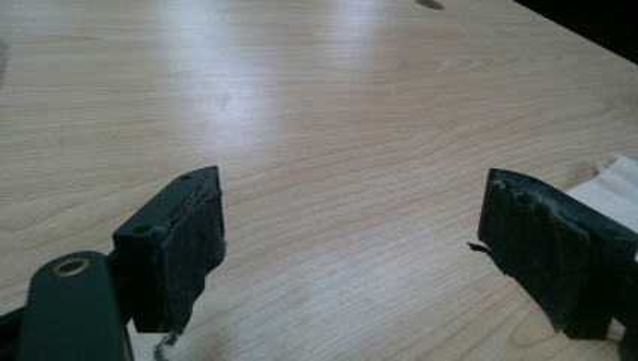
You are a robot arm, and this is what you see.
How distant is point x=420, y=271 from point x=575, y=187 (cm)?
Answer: 15.7 centimetres.
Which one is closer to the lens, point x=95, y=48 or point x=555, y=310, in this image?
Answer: Point x=555, y=310.
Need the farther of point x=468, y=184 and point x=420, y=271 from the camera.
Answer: Point x=468, y=184.
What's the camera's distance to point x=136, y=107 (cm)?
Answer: 18.9 centimetres.
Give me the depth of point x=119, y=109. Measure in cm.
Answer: 18.5 centimetres.
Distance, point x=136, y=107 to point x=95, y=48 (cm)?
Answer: 7.3 centimetres.
